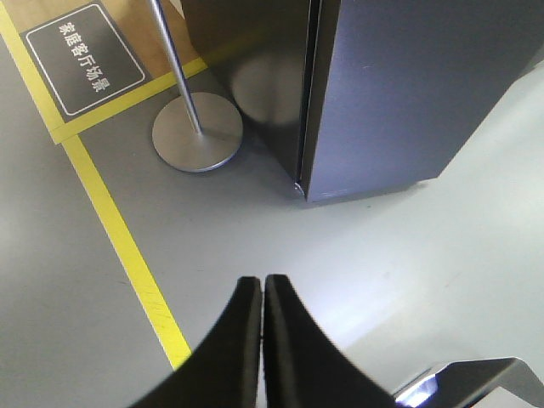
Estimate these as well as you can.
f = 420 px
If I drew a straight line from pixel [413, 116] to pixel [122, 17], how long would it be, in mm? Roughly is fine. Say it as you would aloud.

One thousand seventy-one millimetres.

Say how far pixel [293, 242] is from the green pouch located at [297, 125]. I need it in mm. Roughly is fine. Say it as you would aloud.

Not in the image.

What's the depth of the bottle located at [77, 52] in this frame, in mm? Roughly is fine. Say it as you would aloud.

Bottle not found.

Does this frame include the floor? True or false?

True.

